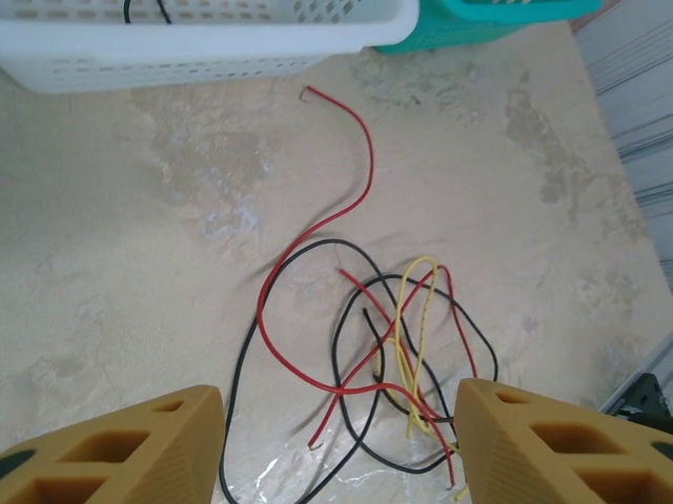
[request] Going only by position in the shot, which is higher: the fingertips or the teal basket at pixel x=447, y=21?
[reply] The teal basket at pixel x=447, y=21.
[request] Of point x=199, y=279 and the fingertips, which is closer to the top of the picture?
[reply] Point x=199, y=279.
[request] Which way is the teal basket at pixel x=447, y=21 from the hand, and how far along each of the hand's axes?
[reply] 84 millimeters right / 92 millimeters up / 282 millimeters forward.
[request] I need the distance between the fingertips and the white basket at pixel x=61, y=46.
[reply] 167 millimeters.
